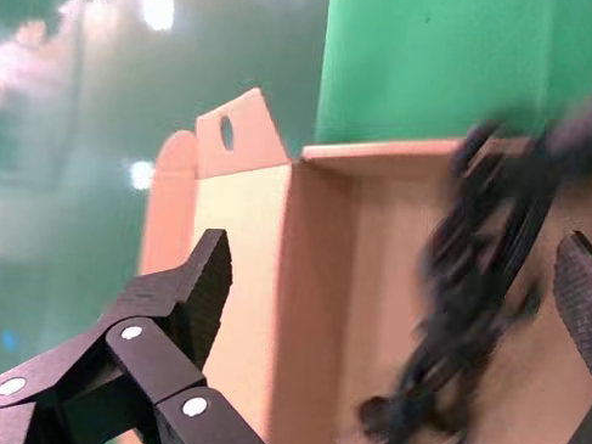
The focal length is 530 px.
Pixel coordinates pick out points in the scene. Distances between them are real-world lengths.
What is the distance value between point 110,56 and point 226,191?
247mm

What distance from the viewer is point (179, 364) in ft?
0.333

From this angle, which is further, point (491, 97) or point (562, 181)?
point (491, 97)

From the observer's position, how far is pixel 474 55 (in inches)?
10.49

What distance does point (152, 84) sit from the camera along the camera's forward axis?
1.562ft

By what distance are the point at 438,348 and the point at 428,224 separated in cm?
7.8

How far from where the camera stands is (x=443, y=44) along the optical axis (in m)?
0.279

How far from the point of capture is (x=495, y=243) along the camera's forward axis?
0.690ft

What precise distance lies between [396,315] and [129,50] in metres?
0.364

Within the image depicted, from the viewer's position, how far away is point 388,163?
0.268 m

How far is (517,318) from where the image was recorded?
0.797ft

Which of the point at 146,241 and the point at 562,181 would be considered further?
the point at 146,241

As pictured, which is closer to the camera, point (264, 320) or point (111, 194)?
point (264, 320)

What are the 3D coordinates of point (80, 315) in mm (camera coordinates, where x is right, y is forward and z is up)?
(-203, 533, -90)

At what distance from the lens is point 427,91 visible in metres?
0.284

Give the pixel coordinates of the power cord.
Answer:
[477, 276]

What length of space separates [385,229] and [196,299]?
184 mm

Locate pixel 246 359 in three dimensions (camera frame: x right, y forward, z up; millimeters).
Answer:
(-29, 322, -82)
